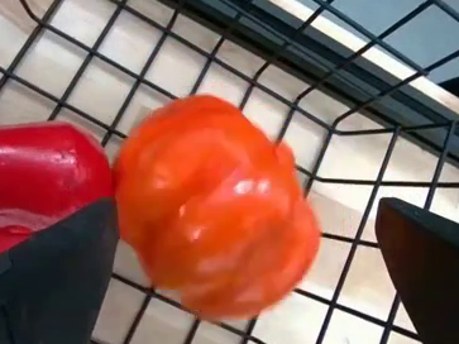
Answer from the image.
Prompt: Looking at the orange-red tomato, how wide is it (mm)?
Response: 63

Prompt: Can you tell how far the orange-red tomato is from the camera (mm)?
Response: 128

